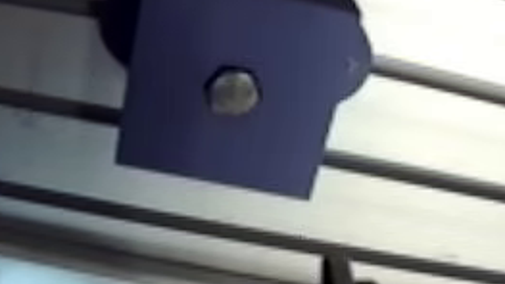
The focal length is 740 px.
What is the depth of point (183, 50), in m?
0.248
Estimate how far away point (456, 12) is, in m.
0.313
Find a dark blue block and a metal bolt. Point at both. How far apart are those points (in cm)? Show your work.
Dark blue block: pixel (217, 12), depth ≈ 24.2 cm
Metal bolt: pixel (231, 87), depth ≈ 25.2 cm
Gap across the image ≈ 2.5 cm
Depth gap = 25.2 - 24.2 = 1.0 cm
Straight-line distance = √(gap across the image² + depth gap²) = √(2.5² + 1.0²) = 2.7 cm
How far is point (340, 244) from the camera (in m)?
0.376
